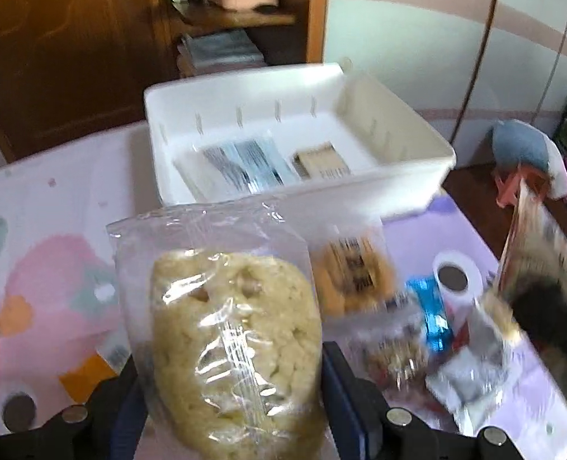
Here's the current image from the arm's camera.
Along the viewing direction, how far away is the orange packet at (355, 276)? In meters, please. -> Roughly 0.293 m.
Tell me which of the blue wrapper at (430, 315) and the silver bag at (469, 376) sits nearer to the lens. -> The silver bag.
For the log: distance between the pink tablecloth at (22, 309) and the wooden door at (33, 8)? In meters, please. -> Roughly 1.347 m.
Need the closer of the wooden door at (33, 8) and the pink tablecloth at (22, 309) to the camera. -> The pink tablecloth.
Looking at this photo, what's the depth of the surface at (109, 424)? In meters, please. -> Roughly 0.062 m.
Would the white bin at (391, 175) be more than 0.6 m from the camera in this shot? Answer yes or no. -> No.
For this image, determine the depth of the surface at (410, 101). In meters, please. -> Roughly 1.185 m.
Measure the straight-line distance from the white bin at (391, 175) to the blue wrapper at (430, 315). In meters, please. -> Roughly 0.136 m.
